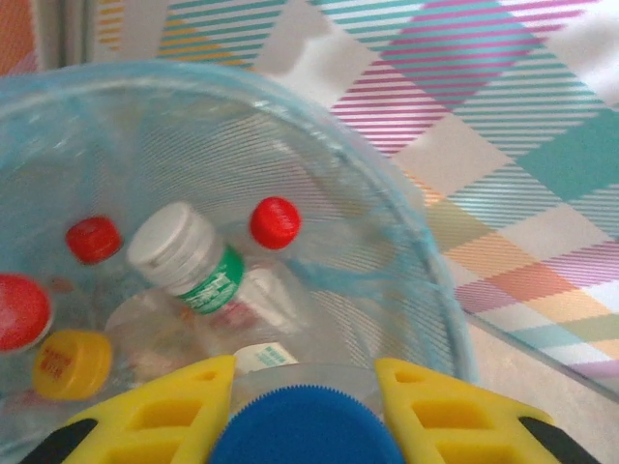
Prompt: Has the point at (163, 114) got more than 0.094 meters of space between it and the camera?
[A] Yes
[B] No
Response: [A]

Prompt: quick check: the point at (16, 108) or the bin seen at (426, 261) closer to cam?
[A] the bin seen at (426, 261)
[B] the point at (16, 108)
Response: [B]

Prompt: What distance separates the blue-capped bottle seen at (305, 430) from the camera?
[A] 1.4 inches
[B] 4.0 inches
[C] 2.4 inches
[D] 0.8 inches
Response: [C]

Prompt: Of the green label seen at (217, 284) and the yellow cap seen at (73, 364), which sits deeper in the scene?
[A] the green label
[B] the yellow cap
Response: [A]

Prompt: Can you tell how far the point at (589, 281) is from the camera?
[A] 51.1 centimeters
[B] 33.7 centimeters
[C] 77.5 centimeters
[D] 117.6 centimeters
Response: [A]

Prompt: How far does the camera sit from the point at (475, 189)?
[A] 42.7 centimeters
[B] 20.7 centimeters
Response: [A]

